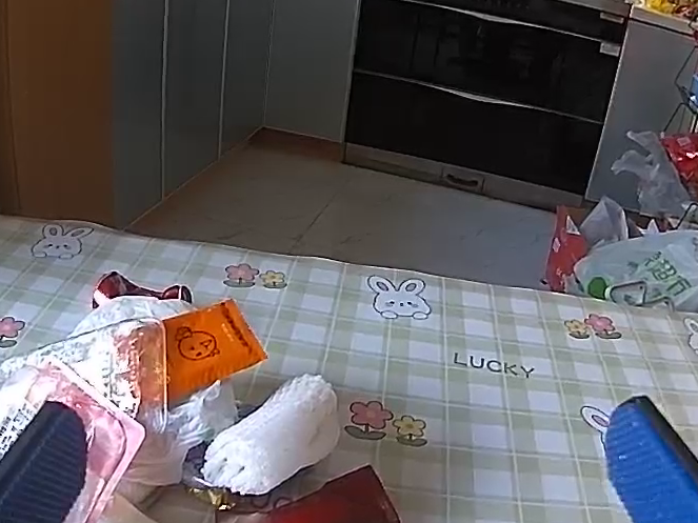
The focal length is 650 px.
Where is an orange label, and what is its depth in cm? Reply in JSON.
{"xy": [210, 343], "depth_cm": 51.9}
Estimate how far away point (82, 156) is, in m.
1.233
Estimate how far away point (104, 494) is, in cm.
42.6
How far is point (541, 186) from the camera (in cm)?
229.2
